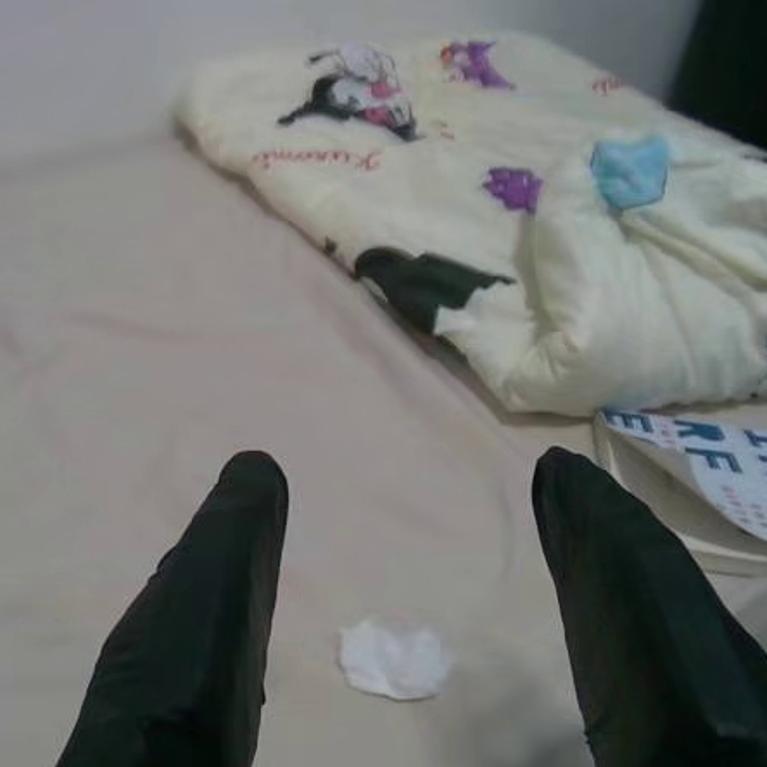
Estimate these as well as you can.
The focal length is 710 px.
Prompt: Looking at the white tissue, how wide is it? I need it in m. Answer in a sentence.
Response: I'd say 0.05 m.

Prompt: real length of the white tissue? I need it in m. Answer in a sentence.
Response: It's 0.07 m long.

